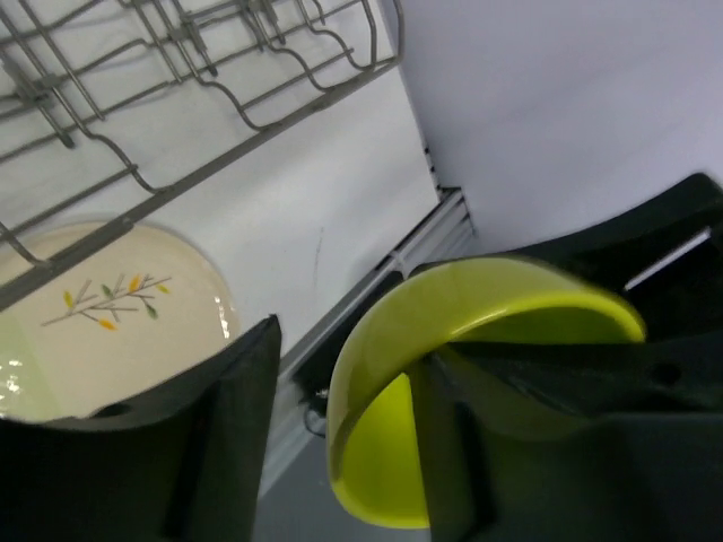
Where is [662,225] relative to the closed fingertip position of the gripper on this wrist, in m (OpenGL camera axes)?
(0.120, 0.036, -0.016)

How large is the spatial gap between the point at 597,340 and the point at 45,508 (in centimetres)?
16.0

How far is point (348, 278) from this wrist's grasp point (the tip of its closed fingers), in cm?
37.3

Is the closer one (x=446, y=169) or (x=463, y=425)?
(x=463, y=425)

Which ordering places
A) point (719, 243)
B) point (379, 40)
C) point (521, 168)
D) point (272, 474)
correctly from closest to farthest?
point (719, 243), point (272, 474), point (379, 40), point (521, 168)

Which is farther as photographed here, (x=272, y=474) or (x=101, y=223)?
(x=272, y=474)

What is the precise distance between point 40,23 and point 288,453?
0.423 meters

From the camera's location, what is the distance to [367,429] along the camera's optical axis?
182mm

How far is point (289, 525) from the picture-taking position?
47.9 centimetres

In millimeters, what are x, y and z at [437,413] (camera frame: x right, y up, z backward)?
(16, -29, -90)

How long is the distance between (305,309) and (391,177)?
0.208 m

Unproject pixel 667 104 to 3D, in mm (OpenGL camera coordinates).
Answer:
(319, 176, -454)

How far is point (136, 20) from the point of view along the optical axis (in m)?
0.331

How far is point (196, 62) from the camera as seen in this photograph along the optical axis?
36.5 cm

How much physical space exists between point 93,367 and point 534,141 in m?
0.540

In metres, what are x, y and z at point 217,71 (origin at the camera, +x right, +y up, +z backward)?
(-0.121, 0.173, -0.374)

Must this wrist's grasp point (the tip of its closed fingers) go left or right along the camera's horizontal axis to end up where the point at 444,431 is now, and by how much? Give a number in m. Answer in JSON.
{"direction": "right", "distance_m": 0.022}

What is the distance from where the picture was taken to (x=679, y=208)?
0.543ft

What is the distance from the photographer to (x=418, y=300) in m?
0.139

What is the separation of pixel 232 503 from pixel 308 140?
41.5 centimetres

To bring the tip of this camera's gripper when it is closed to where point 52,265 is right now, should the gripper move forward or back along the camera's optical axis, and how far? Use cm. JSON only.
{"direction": "forward", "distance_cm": 8.6}

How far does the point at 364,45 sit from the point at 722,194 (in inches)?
16.97

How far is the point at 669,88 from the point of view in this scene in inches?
17.51

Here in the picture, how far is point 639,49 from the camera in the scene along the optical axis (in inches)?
17.30

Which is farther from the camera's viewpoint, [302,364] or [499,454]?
[302,364]

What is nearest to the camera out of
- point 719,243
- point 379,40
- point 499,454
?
point 499,454

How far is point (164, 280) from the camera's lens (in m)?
0.358
